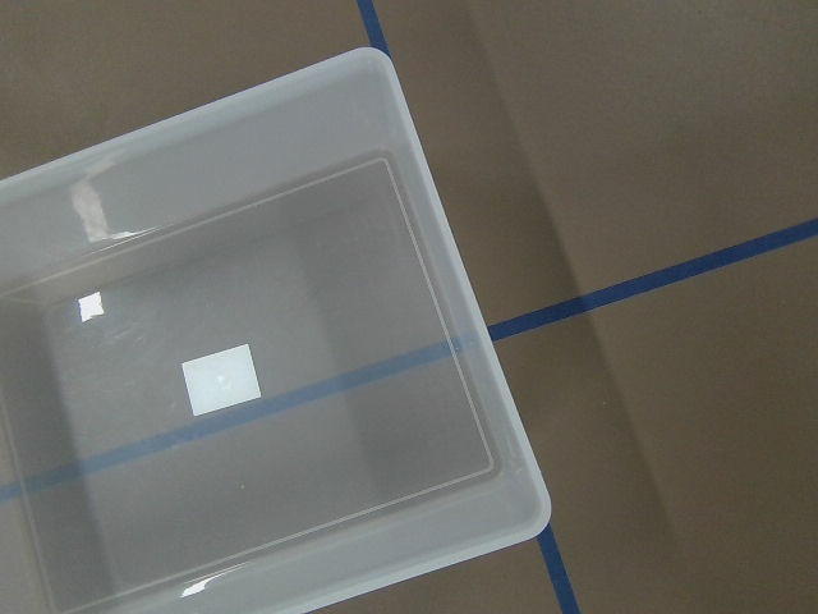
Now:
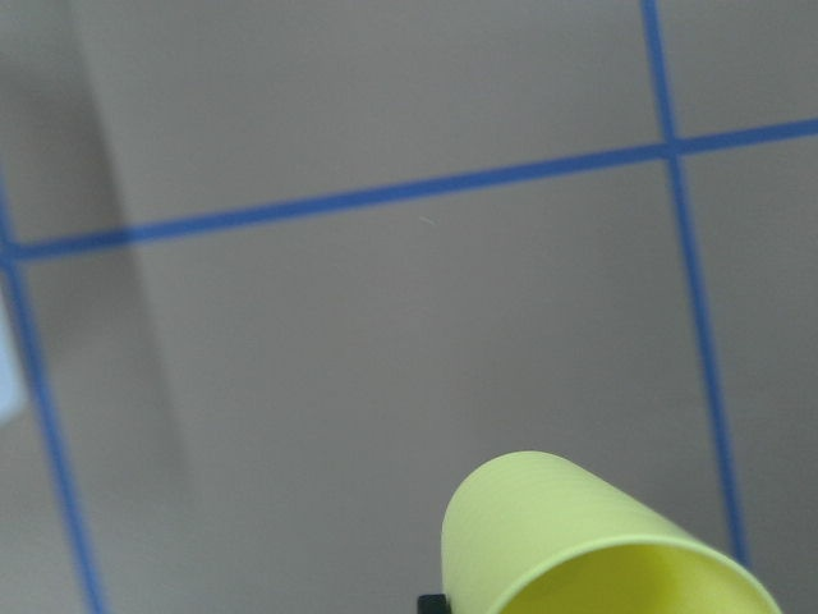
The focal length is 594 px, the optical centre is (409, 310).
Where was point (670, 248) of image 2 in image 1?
out of view
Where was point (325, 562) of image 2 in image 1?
out of view
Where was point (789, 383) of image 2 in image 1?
out of view
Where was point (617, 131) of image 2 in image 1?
out of view
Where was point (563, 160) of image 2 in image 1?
out of view
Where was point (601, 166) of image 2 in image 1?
out of view
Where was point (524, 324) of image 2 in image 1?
out of view
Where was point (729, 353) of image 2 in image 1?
out of view
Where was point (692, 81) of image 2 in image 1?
out of view
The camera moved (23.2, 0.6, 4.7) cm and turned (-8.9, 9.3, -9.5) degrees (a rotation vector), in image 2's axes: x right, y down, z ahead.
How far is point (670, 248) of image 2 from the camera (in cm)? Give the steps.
In image 1: out of view, so can't triangulate
Estimated depth ≈ 36.7 cm
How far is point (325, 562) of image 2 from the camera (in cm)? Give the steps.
In image 1: out of view, so can't triangulate
Estimated depth ≈ 35.5 cm
